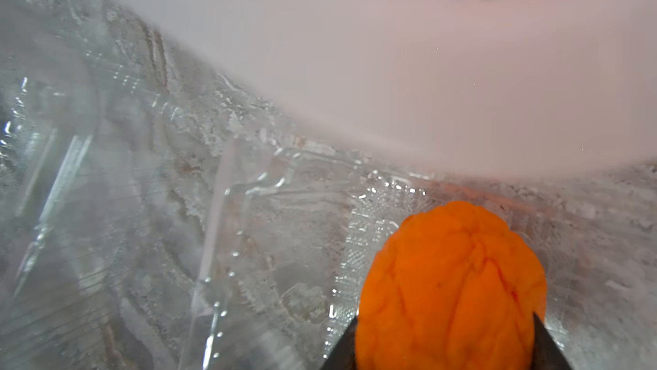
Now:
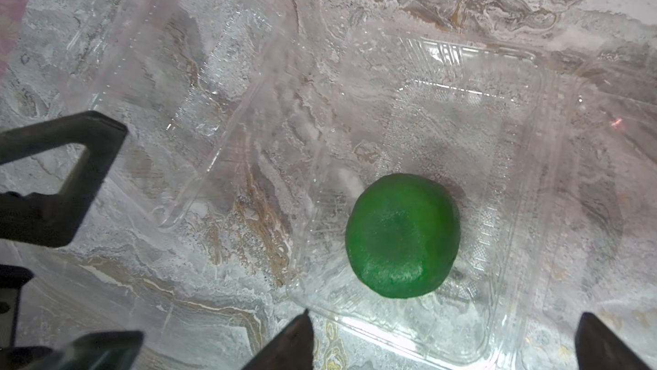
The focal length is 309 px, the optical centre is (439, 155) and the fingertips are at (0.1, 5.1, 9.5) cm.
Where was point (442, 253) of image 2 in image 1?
out of view
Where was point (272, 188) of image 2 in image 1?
[149, 358]
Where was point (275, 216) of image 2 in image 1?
out of view
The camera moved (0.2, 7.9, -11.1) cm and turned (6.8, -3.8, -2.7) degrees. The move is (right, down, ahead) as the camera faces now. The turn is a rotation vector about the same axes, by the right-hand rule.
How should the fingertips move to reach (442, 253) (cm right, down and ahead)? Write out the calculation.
Same point in image 1: out of view, so can't triangulate
Depth ≈ 17.6 cm
Right of the camera ≈ 0.2 cm
Down from the camera ≈ 5.2 cm
Offset = (right, down, depth) - fingertips = (0.2, 5.2, 17.6) - (0.1, 5.1, 9.5) = (0.1, 0.1, 8.1) cm
Between the fingers? no
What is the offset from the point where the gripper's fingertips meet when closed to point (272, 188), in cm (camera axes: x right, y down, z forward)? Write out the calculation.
Same point in image 1: (149, 358)
Lens distortion: small
Without the rotation = (149, 358) rotated by (-6.8, 3.8, 2.7) degrees = (153, 386)
Disparity in y = 386 - 188 = 198 px
Pixels from centre = 386 - 155 = 231 px
Depth = (focal length * move down - pixels from centre * move ahead) / disparity = (309 * 7.9 - 231 * (-11.1)) / 198 = (2441.1 - (-2564.1)) / 198 = 5005.2 / 198 = 25.3 cm
Right of the camera ≈ -13.7 cm
Down from the camera ≈ 2.5 cm
Offset = (right, down, depth) - fingertips = (-13.7, 2.5, 25.3) - (0.1, 5.1, 9.5) = (-13.8, -2.6, 15.8) cm
Between the fingers? no
